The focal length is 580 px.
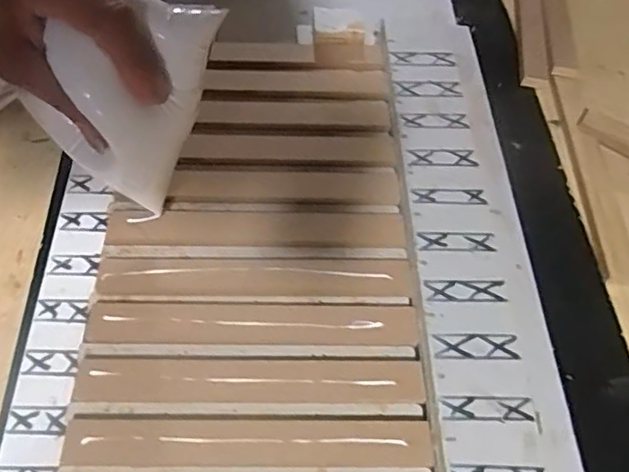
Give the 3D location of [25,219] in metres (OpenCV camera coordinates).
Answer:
(-0.204, -0.012, 0.400)

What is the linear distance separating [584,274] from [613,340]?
4.5 cm

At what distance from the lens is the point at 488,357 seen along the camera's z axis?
313 mm

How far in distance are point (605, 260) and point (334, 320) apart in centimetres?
20.6

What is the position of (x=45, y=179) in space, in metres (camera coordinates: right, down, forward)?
(-0.200, -0.042, 0.418)

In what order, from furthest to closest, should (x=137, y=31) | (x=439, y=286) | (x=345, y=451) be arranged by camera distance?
1. (x=439, y=286)
2. (x=345, y=451)
3. (x=137, y=31)

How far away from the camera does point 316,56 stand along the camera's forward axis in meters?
0.44

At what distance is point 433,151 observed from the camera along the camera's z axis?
1.243ft

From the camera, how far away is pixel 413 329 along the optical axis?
1.086ft

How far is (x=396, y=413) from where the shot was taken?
1.031ft

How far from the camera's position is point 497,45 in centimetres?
51.4

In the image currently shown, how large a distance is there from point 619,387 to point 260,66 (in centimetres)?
31.8

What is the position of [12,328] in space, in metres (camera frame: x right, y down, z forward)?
(-0.190, 0.058, 0.358)

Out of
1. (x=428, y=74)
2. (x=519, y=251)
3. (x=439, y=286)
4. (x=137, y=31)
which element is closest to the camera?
(x=137, y=31)

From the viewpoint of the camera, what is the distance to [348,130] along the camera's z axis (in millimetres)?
405

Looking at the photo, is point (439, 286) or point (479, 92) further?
point (479, 92)

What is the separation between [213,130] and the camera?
1.283 feet

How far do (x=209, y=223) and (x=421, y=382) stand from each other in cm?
15.3

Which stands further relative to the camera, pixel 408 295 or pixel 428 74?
pixel 428 74

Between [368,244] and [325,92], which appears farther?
[325,92]

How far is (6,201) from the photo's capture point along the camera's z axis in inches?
15.98

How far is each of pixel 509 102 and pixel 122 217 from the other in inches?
12.95

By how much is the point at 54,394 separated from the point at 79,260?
84mm
